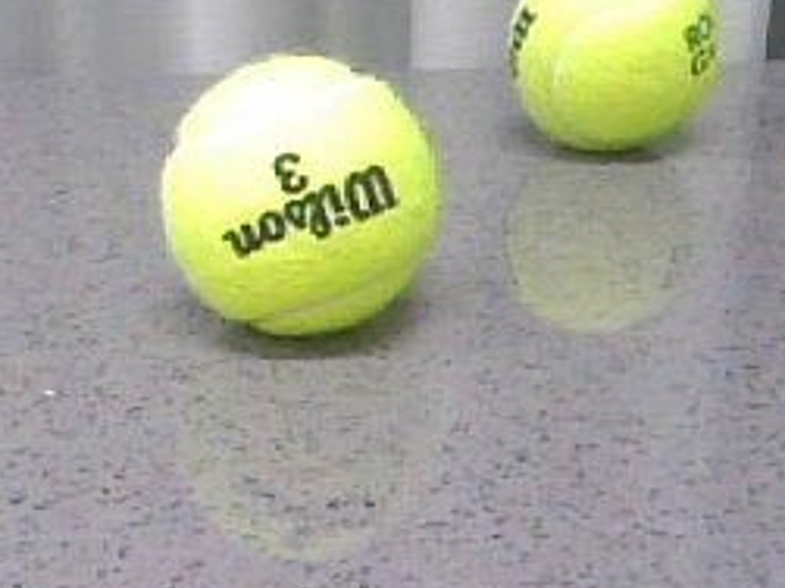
Would the Wilson ball at (304, 195) go between two walls 12 centimetres apart? (yes/no)
Answer: Yes
